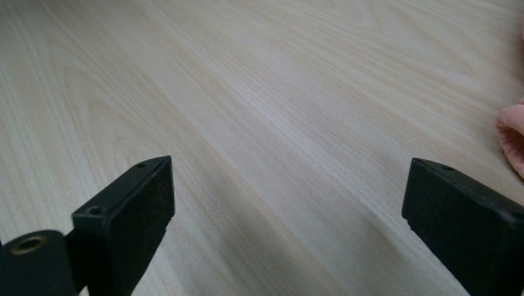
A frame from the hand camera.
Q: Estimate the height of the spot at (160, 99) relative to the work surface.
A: 0.0 inches.
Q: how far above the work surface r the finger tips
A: 0.7 inches.
